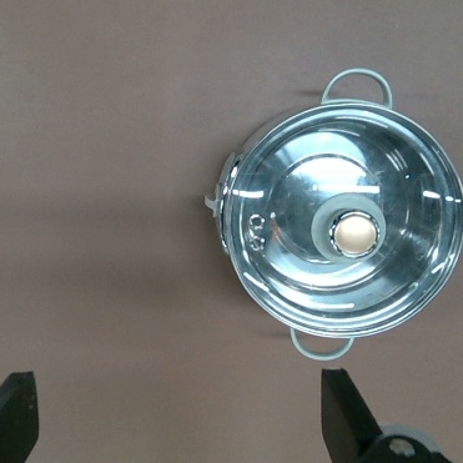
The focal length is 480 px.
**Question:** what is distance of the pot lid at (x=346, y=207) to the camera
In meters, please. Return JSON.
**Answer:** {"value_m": 0.442}

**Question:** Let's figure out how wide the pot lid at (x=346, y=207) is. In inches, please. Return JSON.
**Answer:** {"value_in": 9.4}

